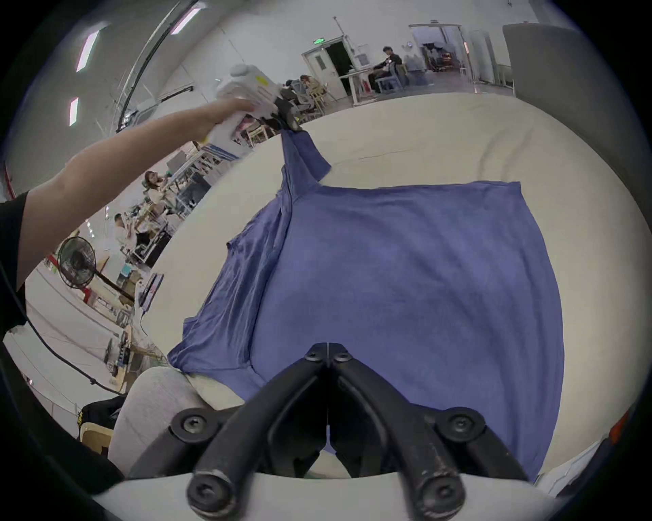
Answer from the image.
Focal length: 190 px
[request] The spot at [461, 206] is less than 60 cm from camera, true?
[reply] Yes
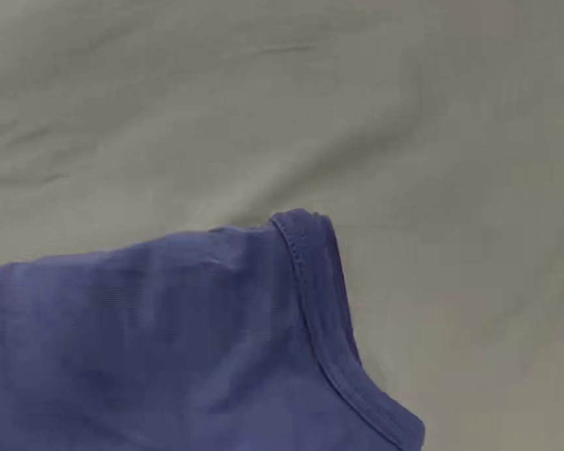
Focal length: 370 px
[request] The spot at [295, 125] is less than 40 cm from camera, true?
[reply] Yes
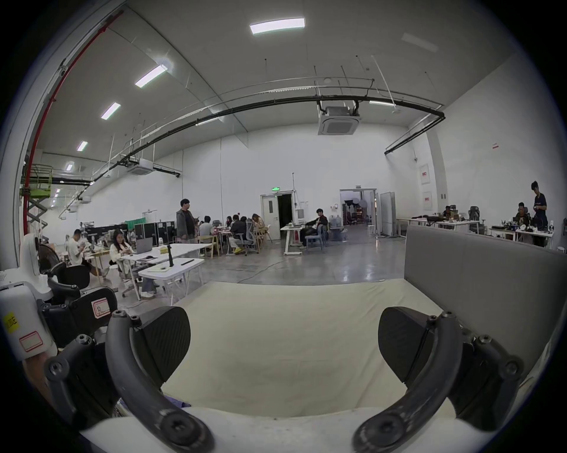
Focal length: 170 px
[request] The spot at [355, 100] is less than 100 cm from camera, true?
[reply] No
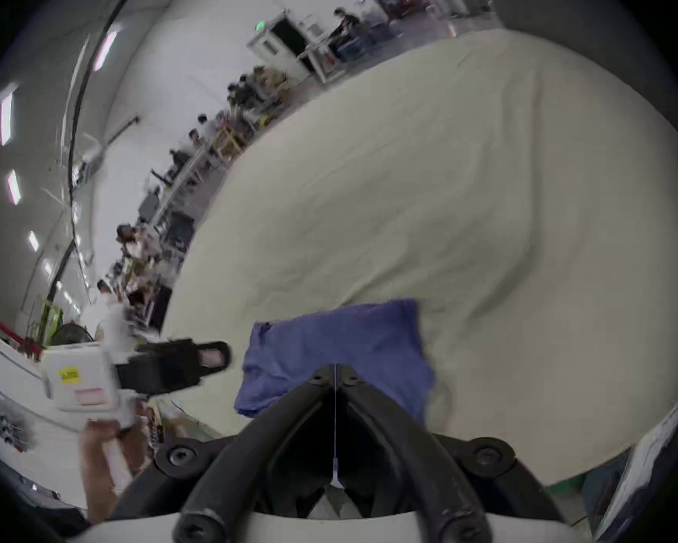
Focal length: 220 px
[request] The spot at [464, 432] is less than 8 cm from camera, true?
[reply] No
